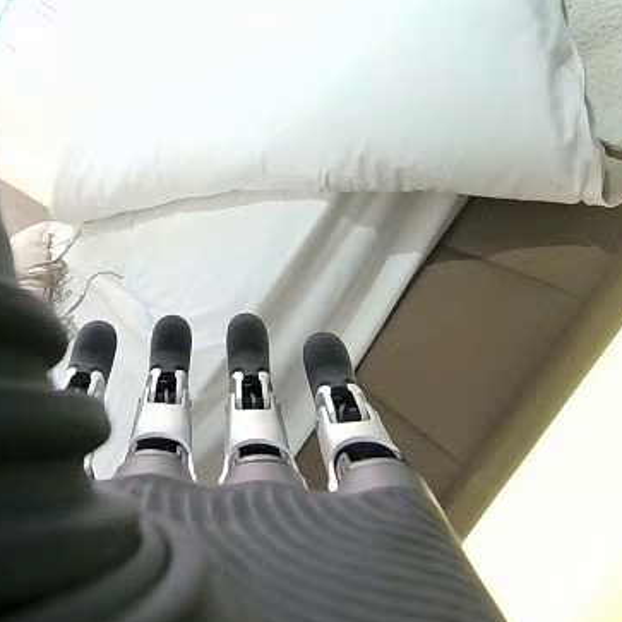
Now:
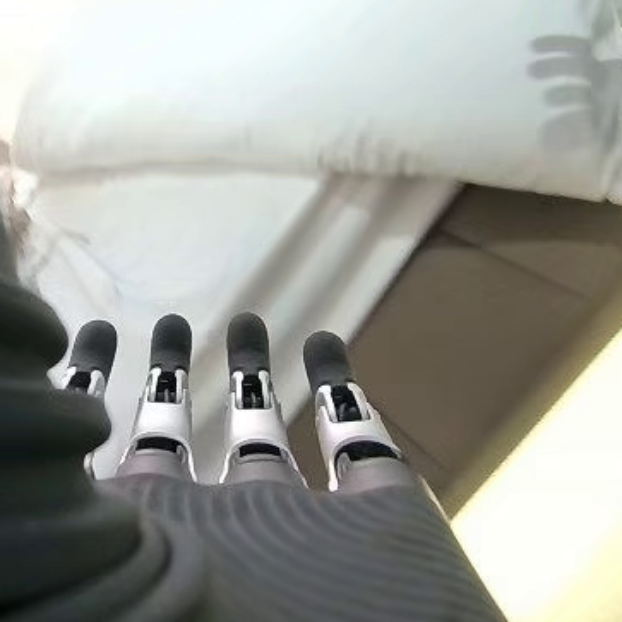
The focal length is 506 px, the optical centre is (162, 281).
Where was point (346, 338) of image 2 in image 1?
[356, 348]
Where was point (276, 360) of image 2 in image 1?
[295, 370]
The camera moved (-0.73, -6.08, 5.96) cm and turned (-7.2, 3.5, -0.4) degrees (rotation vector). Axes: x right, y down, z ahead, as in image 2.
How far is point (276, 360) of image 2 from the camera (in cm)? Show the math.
In image 1: (295, 370)
Lens distortion: small
Without the rotation = (295, 370) rotated by (7.2, -3.5, 0.4) degrees = (260, 306)
Parallax in y = 306 - 360 = -54 px
Pixels from centre = 306 - 281 = 25 px
Depth = (focal length × move down - pixels from centre × move ahead) / parallax = (506 × (-6.08) - 25 × 5.96) / (-54) = (-3076.48 - 149) / (-54) = -3225.48 / (-54) = 59.7 cm
